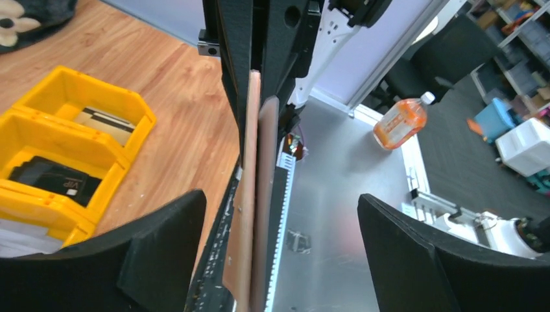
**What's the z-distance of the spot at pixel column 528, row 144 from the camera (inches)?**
114.4 in

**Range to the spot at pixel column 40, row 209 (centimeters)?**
37.2 cm

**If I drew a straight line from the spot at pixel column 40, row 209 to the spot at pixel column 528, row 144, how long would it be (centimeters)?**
388.5 cm

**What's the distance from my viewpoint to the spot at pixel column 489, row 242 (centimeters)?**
80.6 cm

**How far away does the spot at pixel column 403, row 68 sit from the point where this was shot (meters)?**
2.369 m

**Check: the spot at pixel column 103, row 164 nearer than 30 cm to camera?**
Nope

